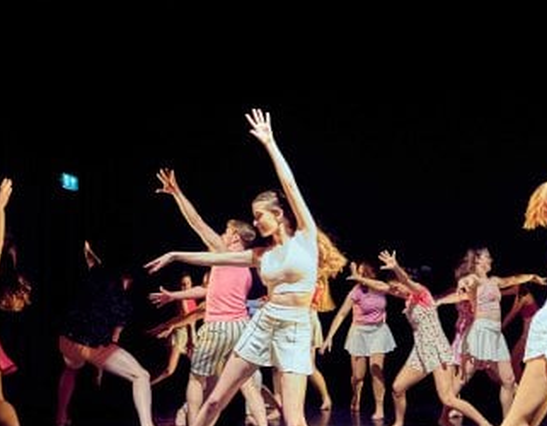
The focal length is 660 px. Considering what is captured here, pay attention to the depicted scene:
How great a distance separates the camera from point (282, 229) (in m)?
4.24

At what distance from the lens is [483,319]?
6.19 metres

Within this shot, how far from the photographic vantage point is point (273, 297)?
4.20 m

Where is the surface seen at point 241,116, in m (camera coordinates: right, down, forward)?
(-0.45, -1.42, 10.18)

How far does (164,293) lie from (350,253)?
5.05m

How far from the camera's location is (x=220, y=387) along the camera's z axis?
4.13 meters

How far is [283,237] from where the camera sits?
428 cm

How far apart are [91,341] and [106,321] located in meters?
0.23

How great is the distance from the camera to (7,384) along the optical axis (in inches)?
409

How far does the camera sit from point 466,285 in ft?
20.8

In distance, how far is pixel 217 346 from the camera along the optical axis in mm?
5543

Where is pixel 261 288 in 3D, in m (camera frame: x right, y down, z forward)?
(-0.17, 1.16, 10.05)

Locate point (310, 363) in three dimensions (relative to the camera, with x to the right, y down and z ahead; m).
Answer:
(0.24, 0.98, 4.19)

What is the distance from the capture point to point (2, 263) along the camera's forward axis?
18.9 ft
